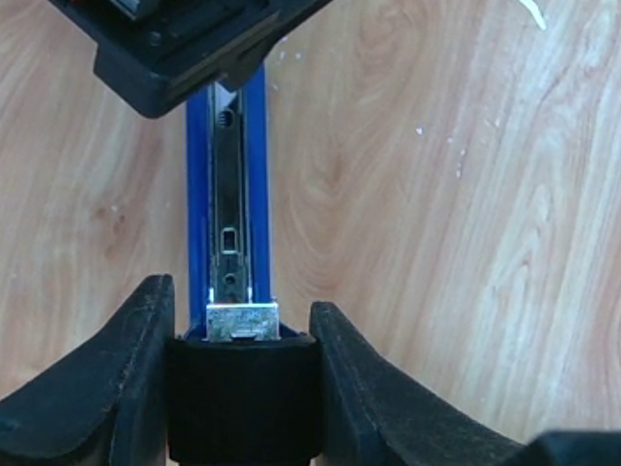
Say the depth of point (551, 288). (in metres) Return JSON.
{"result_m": 0.31}
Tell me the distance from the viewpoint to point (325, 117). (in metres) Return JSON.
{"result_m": 0.32}
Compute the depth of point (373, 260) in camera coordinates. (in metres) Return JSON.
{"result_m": 0.32}
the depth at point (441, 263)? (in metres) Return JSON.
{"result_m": 0.32}
